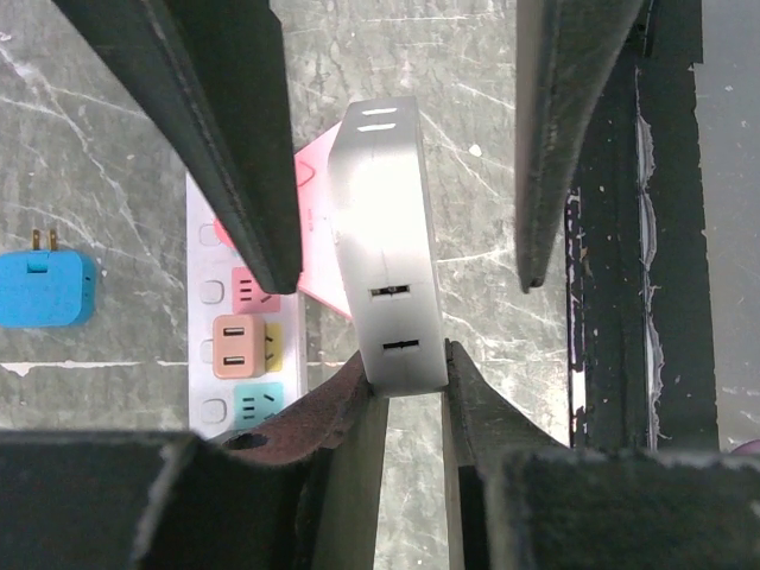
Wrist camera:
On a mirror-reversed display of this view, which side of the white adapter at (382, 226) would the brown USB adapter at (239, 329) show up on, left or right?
right

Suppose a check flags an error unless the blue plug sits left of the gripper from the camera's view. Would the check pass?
yes

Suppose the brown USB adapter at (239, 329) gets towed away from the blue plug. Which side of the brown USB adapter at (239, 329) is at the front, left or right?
right

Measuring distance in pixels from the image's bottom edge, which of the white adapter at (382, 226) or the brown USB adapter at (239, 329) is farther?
the white adapter

